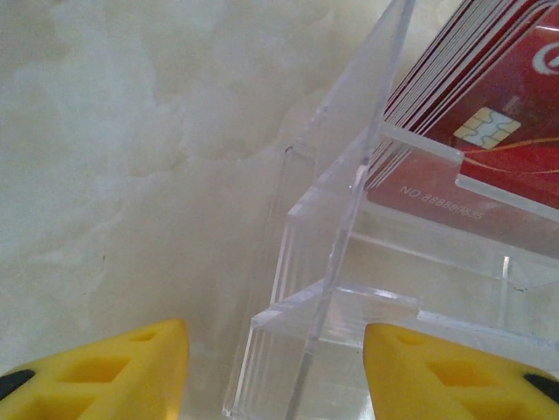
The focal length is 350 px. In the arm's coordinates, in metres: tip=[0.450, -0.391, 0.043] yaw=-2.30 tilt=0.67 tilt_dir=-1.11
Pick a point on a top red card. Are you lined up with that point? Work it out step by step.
Top red card: pixel (515, 131)
Spot straight below the gripper: (257, 325)
Error right in the picture ≈ 0.040 m
Error up in the picture ≈ 0.048 m
Picture right, in the arm's axes = (cos(yaw), sin(yaw)) = (cos(-2.30), sin(-2.30)) = (-0.666, -0.746)
Picture up, in the arm's axes = (-sin(yaw), cos(yaw)) = (0.746, -0.666)
Move = error right * picture right + error up * picture up = 0.040 * (-0.666, -0.746) + 0.048 * (0.746, -0.666) = (0.009, -0.062) m
Target = tip + move = (0.450, -0.391) + (0.009, -0.062) = (0.459, -0.453) m
Distance to move = sqrt(0.009^2 + (-0.062)^2) = 0.063 m
Lined up (within 0.02 m)? 0.063 >= 0.02, so no
